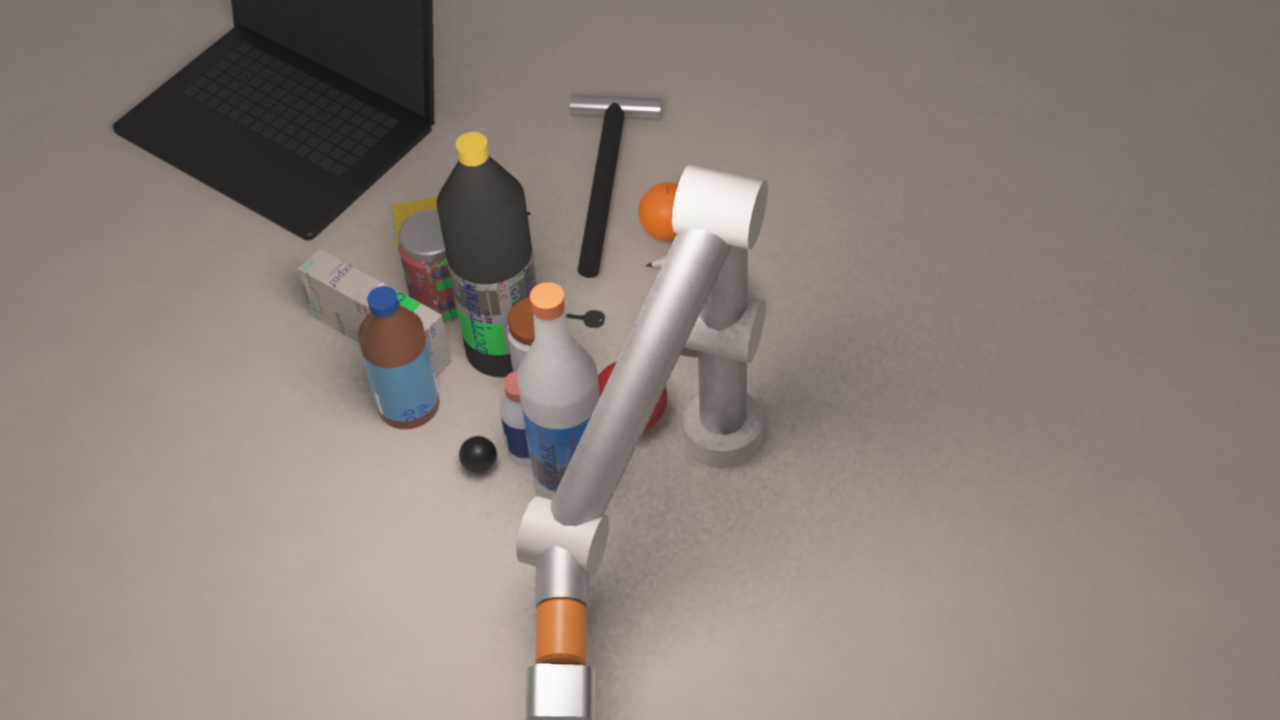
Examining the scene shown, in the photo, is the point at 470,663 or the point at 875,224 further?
the point at 875,224

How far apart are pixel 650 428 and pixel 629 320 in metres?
0.150

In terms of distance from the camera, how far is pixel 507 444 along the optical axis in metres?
1.743

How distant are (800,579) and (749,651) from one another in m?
0.094

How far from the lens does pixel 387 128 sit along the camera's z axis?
205.9 cm

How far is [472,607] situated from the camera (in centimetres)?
165.7

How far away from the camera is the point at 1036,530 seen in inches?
66.33

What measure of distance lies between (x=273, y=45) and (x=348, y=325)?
49.9cm

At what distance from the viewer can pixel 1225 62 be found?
2.088 metres

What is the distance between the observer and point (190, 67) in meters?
2.141

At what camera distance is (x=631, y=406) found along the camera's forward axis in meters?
1.514

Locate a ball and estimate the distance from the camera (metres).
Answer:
(477,454), 1.725 metres

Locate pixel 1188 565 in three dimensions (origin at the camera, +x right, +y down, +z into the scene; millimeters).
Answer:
(536, 201, 1653)

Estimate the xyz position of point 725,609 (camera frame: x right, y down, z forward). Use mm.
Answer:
(83, 243, 1644)

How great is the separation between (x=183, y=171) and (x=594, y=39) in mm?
539

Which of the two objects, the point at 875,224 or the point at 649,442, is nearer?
the point at 649,442

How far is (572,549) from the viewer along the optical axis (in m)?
1.538

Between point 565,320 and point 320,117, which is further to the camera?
point 320,117
